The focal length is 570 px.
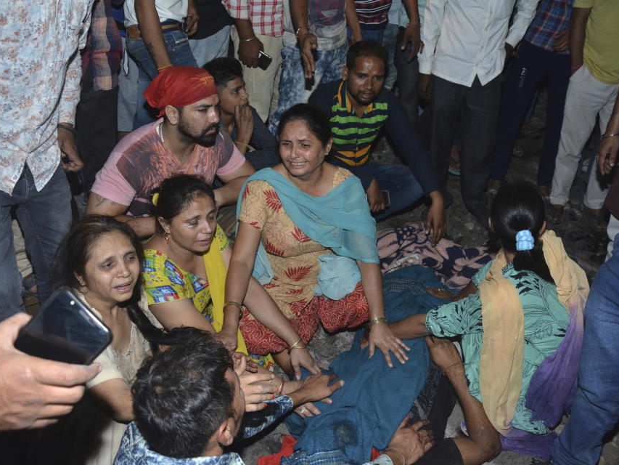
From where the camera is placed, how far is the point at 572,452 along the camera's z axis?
2.53m

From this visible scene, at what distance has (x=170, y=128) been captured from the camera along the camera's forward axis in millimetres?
3119

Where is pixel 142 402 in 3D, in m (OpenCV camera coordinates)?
(-0.49, 0.50, 1.69)

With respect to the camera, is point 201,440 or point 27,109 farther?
point 27,109

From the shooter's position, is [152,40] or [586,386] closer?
[586,386]

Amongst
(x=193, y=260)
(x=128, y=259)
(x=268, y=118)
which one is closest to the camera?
(x=128, y=259)

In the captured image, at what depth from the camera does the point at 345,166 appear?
392 cm

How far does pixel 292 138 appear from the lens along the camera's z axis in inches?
118

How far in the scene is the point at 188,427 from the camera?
165 cm

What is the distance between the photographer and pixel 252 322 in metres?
3.08

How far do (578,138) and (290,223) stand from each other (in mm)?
2592

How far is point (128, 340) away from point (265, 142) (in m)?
1.93

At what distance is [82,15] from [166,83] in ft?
1.79

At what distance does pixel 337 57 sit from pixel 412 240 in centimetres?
148

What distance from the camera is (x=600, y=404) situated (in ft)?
7.86

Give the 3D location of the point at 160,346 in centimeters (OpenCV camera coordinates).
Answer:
(-67, 51, 256)

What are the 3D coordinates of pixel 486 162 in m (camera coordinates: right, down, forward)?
(1.34, -0.53, 4.25)

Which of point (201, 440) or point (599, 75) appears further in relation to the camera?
point (599, 75)

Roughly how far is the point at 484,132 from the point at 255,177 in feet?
6.42

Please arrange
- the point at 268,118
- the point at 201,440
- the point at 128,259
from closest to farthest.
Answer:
the point at 201,440 → the point at 128,259 → the point at 268,118

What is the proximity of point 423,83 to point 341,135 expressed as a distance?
84cm

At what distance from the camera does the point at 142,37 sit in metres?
3.40

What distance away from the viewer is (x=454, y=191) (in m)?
4.76
